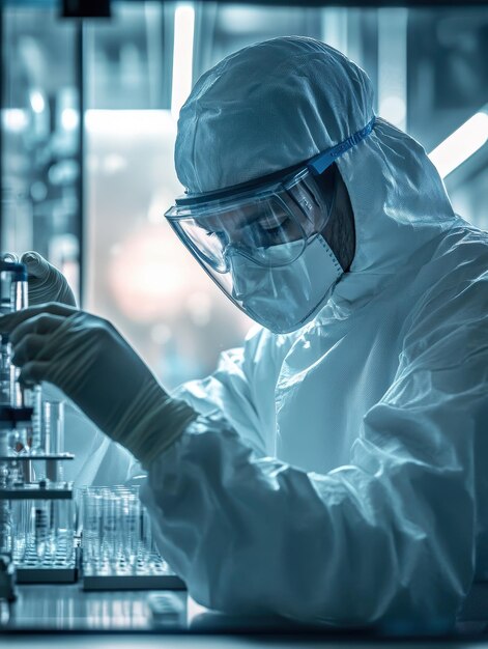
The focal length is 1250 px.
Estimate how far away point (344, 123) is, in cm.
123.0
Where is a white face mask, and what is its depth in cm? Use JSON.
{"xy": [286, 286], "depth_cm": 124.8}
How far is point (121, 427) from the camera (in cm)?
101.0
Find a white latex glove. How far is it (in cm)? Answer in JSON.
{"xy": [46, 281], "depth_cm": 130.3}
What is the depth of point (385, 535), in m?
0.994
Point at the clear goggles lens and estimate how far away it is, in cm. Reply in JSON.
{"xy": [255, 223], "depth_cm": 118.5}
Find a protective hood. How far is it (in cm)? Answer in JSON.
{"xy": [304, 125], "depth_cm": 119.6}
